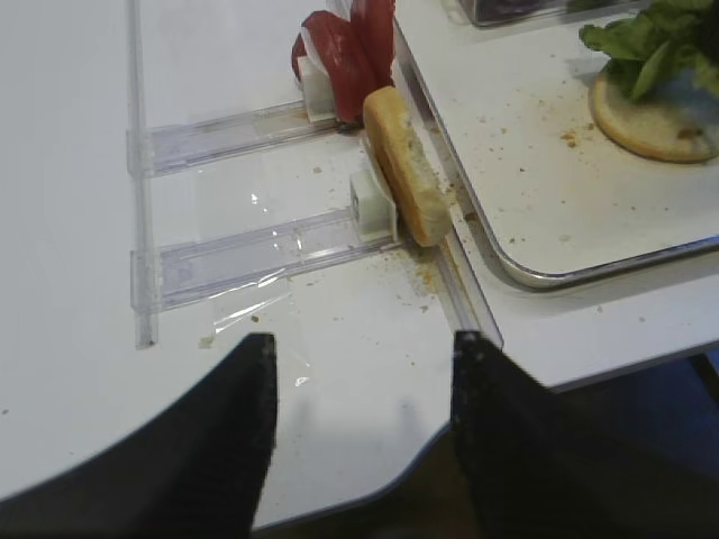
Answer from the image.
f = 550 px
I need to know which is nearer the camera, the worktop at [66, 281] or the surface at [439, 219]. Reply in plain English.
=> In the depth comparison of the worktop at [66, 281] and the surface at [439, 219], the closer one is the surface at [439, 219].
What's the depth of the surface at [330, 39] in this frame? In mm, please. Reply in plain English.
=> The z-distance from the camera to the surface at [330, 39] is 367 mm.
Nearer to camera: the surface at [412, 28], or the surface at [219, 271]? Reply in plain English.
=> Of the surface at [412, 28] and the surface at [219, 271], the lower depth value goes to the surface at [219, 271].
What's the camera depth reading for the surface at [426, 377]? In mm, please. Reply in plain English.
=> From the lens, the surface at [426, 377] is about 317 mm away.
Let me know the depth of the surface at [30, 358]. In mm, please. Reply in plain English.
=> The range from the camera to the surface at [30, 358] is 336 mm.
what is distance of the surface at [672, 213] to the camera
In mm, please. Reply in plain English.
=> From where the picture was taken, the surface at [672, 213] is about 355 mm away.
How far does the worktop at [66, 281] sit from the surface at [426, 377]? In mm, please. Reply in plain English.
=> The distance from the surface at [426, 377] to the worktop at [66, 281] is 242 mm.
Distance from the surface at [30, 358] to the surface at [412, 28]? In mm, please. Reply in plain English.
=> The surface at [412, 28] and the surface at [30, 358] sit about 376 mm from each other.
